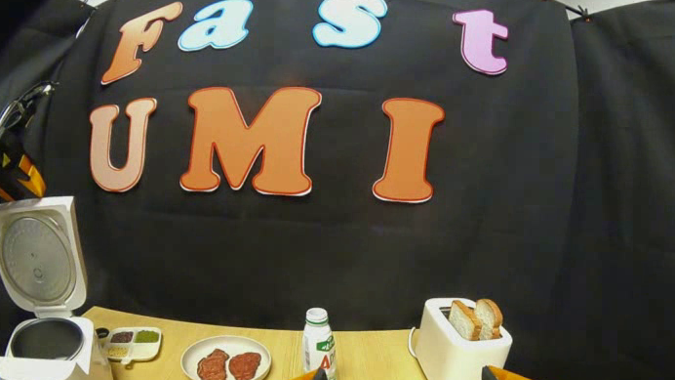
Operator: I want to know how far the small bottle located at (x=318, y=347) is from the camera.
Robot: approximately 445 millimeters
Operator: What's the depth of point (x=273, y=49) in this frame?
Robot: approximately 770 millimeters
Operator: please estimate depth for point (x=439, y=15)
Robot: approximately 777 millimeters
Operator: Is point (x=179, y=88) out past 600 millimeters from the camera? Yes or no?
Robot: yes
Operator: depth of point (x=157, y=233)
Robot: approximately 789 millimeters
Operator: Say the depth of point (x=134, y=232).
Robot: approximately 791 millimeters
